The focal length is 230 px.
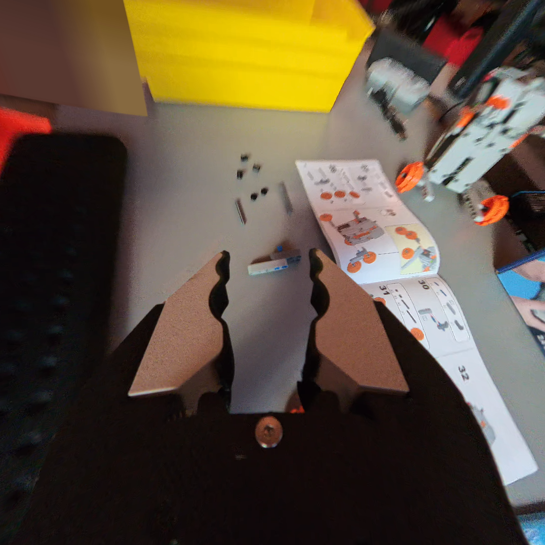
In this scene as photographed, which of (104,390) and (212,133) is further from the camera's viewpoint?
(212,133)

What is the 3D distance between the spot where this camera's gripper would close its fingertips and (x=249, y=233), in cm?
10.1

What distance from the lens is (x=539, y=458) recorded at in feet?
0.656

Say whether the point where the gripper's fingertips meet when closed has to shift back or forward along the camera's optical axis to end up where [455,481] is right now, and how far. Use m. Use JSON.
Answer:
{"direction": "back", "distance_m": 0.107}

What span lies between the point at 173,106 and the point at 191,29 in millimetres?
89

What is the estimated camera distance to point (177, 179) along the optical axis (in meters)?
0.262

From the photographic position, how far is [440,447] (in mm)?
51

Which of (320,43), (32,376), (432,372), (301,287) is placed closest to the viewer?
(432,372)

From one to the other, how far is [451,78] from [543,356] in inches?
23.19

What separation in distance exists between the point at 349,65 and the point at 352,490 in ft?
1.391

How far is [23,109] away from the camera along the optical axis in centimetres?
26.2

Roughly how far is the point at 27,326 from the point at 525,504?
40.3cm

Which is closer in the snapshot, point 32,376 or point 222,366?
point 222,366

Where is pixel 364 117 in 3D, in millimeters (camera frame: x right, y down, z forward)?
(152, -259, 381)

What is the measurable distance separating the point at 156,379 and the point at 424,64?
601mm

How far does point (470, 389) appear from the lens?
21.3 centimetres

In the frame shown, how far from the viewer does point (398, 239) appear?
0.255m

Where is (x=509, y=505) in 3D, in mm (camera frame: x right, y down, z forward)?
(45, 44, 43)

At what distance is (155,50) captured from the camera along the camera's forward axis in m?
0.259

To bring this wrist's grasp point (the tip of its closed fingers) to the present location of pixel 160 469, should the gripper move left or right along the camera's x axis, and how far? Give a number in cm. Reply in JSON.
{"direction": "left", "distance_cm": 2.0}

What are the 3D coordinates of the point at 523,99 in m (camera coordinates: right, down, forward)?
(0.265, -0.182, 0.241)

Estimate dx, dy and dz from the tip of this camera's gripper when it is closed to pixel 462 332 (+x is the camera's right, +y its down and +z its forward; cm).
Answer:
(19.5, 7.4, 8.0)

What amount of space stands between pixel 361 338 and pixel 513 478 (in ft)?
0.823

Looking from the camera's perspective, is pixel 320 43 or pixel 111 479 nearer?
pixel 111 479

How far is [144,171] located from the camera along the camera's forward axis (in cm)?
25.8

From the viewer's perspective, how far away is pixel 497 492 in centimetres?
4.5

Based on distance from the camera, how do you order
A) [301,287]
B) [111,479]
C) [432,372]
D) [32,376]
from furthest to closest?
[301,287], [32,376], [432,372], [111,479]
